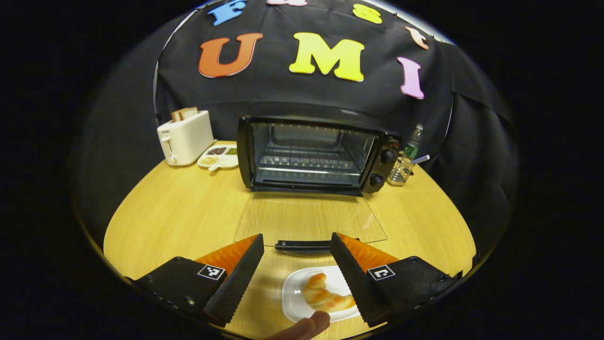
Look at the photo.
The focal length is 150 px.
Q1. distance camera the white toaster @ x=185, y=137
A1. 33.3 centimetres.

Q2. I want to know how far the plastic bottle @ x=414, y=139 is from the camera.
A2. 42.2 centimetres.

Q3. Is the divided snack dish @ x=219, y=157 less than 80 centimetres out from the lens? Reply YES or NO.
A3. YES.

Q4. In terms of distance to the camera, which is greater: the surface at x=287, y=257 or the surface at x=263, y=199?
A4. The surface at x=263, y=199.

